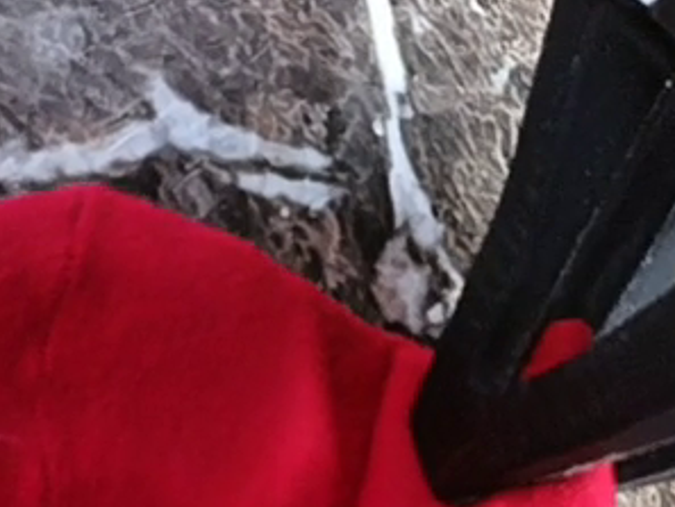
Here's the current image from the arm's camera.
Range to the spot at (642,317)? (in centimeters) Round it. around 7 cm
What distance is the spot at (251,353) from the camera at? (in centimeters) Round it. around 9 cm
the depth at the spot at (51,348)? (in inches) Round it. around 3 in
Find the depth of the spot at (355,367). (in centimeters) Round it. around 10 cm
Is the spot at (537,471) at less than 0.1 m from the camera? yes
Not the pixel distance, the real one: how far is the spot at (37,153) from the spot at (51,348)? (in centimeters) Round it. around 3 cm
